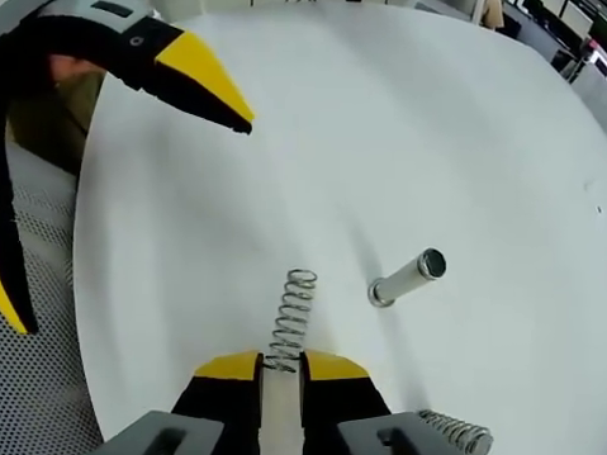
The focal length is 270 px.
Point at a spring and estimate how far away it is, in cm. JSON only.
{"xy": [300, 288], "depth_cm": 13.6}
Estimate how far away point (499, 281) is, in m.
0.13
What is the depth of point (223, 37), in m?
0.26
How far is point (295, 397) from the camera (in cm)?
11.4
